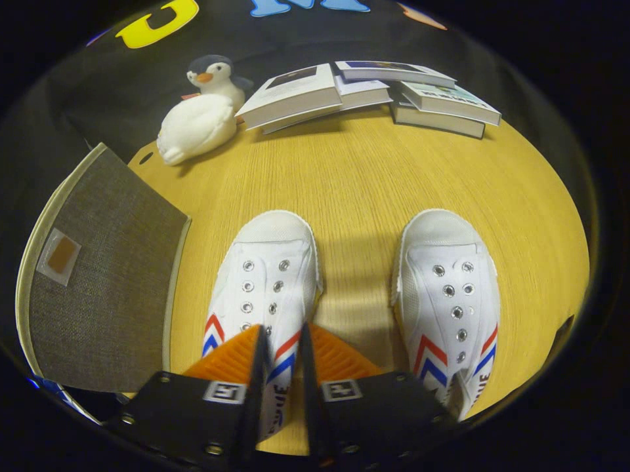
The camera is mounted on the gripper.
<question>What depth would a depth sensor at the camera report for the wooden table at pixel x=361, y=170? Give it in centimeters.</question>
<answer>Around 25.6 centimeters.</answer>
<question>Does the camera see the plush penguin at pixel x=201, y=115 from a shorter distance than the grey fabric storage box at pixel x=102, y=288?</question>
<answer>no</answer>
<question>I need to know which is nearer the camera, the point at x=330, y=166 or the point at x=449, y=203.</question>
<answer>I'd say the point at x=449, y=203.</answer>
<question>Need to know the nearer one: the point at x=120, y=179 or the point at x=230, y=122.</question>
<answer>The point at x=120, y=179.</answer>
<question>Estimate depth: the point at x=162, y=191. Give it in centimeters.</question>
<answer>Roughly 33.3 centimeters from the viewpoint.</answer>
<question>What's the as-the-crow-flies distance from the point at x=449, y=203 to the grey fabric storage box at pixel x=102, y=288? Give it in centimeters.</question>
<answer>That's roughly 36.2 centimeters.</answer>
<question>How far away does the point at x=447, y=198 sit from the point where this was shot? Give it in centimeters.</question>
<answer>Approximately 21.5 centimeters.</answer>
